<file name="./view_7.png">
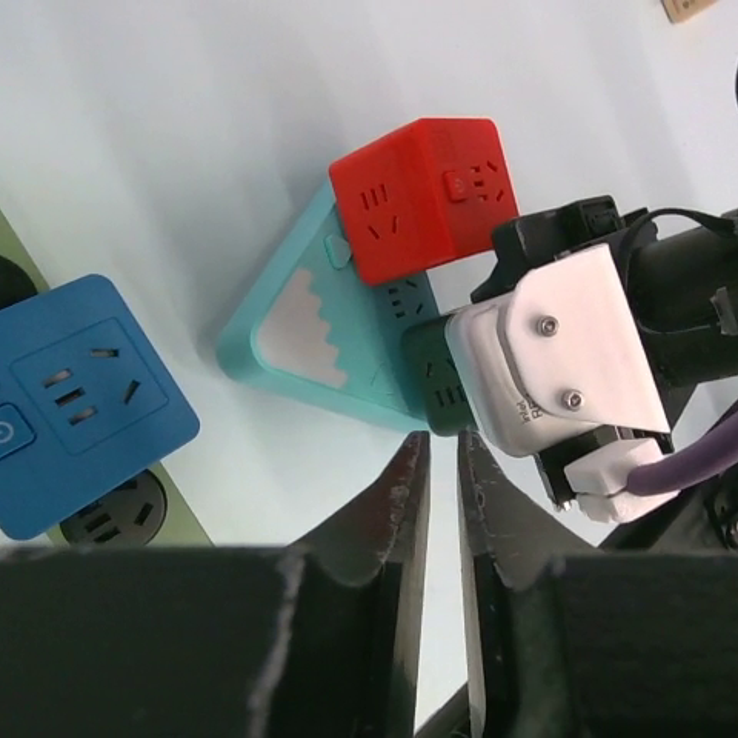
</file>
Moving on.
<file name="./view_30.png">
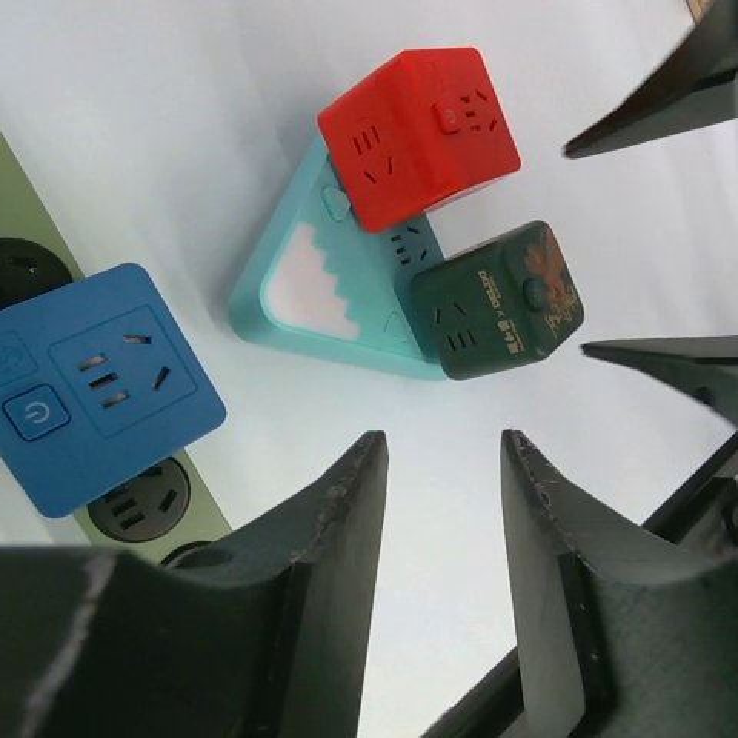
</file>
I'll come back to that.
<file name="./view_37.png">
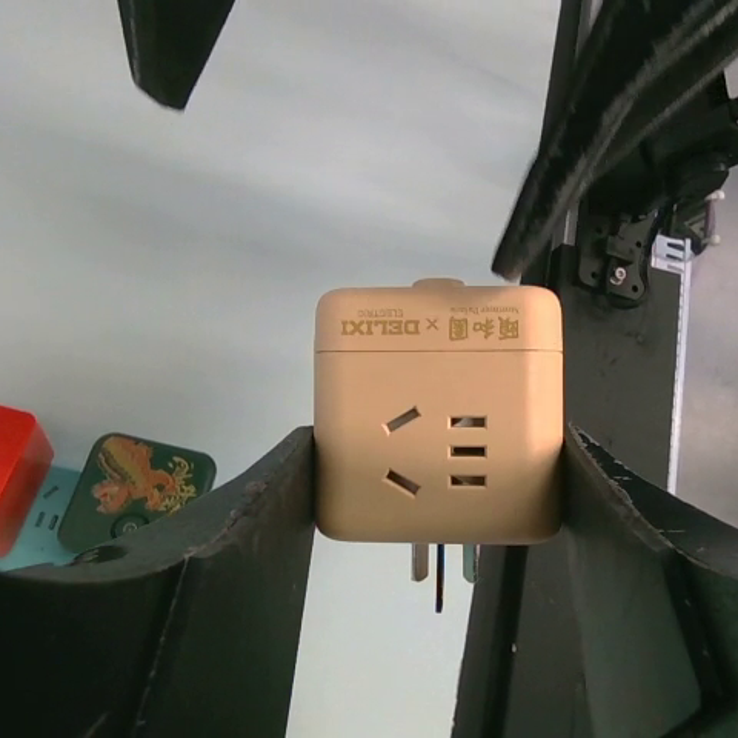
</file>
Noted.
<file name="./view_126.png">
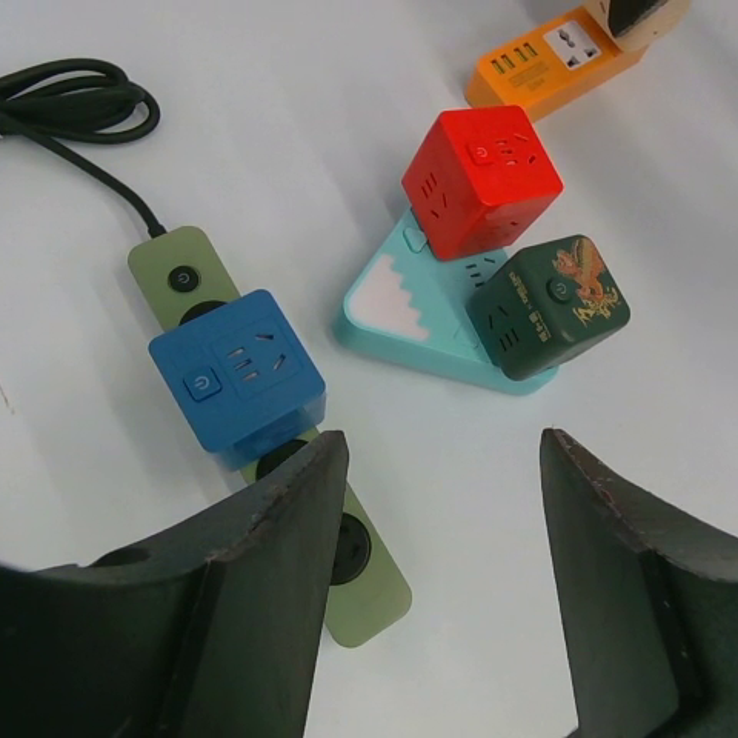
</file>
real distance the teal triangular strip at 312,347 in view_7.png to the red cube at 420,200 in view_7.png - 8.2 centimetres
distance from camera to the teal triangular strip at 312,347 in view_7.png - 27.4 centimetres
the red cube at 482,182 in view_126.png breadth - 8.2 centimetres
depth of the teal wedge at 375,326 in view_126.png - 33.7 centimetres
